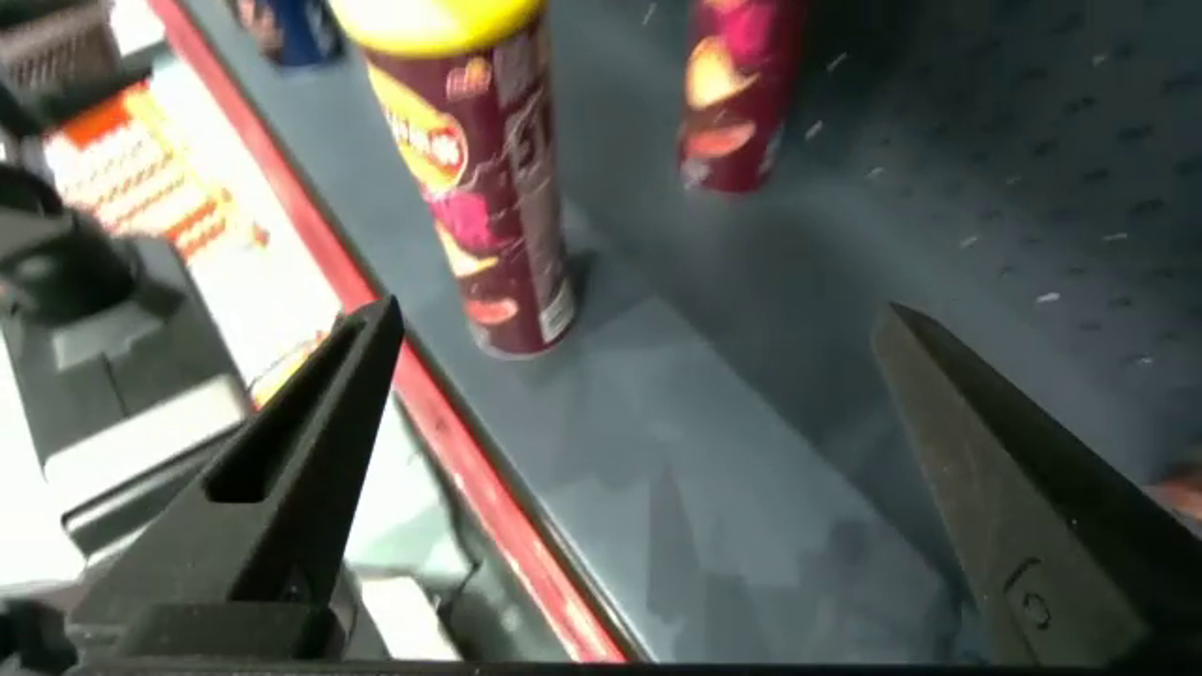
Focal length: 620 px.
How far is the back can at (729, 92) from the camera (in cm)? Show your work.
Physical size ≈ 6.4 cm
Endpoints: (684, 87), (789, 99)
Apparent size = sqrt((789 - 684)^2 + (99 - 87)^2) = 106 px
Distance = focal length * physical size / apparent size = 620 * 6.4 / 106 = 37.4 cm
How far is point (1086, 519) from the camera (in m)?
0.07
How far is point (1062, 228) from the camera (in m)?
0.34
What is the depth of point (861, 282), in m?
0.39
